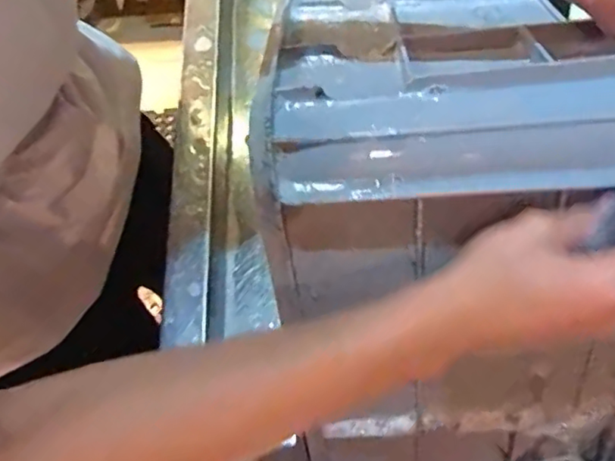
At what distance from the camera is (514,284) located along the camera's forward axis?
298 mm

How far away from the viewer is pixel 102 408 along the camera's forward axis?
0.934 ft

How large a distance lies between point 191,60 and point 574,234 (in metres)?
0.444

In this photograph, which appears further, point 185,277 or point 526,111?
point 185,277

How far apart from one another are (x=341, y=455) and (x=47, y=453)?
363 millimetres

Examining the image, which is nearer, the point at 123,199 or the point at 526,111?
the point at 526,111

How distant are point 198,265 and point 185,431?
0.218 m

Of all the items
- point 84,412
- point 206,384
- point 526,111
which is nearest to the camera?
point 84,412

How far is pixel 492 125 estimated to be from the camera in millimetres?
343

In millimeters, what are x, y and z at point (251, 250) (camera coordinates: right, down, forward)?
(-52, 20, 565)

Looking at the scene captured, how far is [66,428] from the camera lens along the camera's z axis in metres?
0.272

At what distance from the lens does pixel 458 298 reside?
0.309m

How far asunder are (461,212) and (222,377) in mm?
194

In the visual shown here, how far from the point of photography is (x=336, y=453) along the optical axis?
22.35 inches

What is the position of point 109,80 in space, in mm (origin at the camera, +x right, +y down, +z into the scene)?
(-164, -126, 507)

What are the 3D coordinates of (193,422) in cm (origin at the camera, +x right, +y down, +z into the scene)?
(-5.7, 9.9, 29.7)

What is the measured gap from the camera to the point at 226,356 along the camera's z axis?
1.045 ft

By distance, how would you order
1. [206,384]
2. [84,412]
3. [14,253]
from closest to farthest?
[84,412] < [206,384] < [14,253]

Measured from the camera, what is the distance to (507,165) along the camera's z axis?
339 mm

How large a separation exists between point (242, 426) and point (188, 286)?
0.661 feet

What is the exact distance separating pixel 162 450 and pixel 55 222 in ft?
0.730

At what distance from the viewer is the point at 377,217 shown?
1.264 feet
